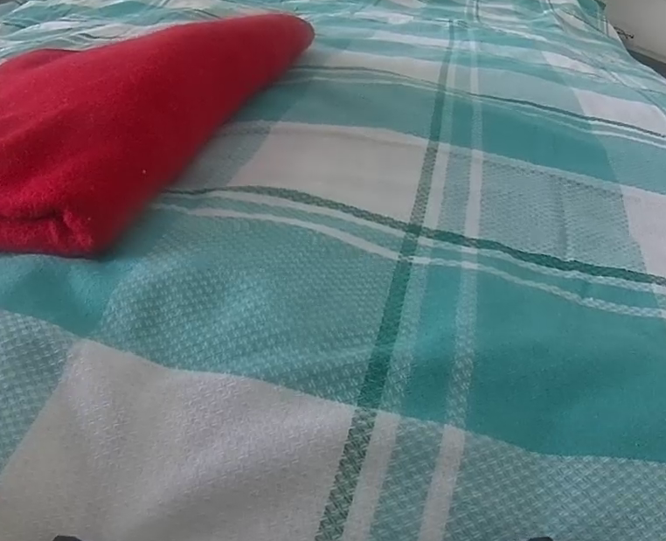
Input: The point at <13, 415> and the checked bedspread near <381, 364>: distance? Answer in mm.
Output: 95mm
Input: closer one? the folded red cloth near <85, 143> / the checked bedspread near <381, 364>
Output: the checked bedspread
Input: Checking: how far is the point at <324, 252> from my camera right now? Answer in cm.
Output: 17.6cm
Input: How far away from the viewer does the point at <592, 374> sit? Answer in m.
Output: 0.139m
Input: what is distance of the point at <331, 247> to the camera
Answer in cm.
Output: 17.8cm
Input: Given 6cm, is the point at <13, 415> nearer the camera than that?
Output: no
